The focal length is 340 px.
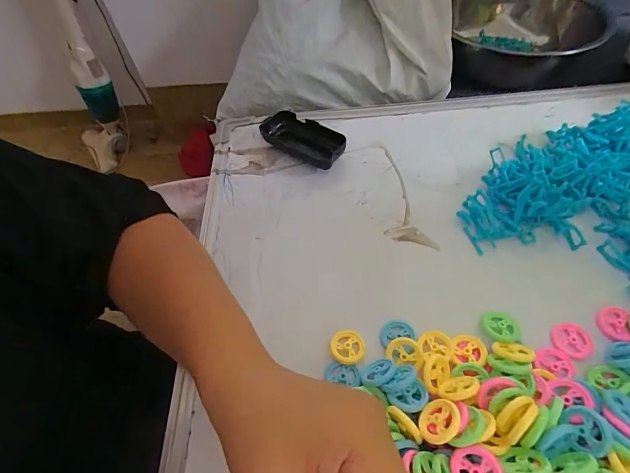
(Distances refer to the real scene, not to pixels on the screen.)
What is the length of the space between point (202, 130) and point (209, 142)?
0.139 feet

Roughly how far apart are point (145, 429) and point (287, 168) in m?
0.328

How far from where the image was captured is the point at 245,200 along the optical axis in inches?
15.73

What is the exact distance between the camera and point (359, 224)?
38.8 centimetres

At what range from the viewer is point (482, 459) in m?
0.218

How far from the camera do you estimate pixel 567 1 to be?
82.8cm

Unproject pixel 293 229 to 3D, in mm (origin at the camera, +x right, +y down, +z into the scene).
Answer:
(-24, -8, 396)

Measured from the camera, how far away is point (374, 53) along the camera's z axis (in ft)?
2.330

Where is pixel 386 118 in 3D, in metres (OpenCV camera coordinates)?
(0.099, -0.162, 0.473)

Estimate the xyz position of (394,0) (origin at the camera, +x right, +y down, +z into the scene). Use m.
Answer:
(0.146, -0.432, 0.630)

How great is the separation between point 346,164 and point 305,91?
322 millimetres

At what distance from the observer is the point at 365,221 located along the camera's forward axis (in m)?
0.386

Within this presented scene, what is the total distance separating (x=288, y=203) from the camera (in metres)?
0.399

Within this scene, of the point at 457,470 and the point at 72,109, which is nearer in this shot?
the point at 457,470

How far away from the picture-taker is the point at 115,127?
1.256m

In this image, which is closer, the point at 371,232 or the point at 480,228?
the point at 480,228

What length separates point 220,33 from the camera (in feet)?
2.809

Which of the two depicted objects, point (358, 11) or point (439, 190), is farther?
point (358, 11)

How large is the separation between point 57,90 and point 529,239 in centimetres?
136.0

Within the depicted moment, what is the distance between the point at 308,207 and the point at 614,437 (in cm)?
31.0

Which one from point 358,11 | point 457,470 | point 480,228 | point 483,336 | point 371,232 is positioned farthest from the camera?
point 358,11

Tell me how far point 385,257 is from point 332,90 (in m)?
0.410

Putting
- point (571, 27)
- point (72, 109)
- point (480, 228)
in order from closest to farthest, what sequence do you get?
point (480, 228) < point (571, 27) < point (72, 109)
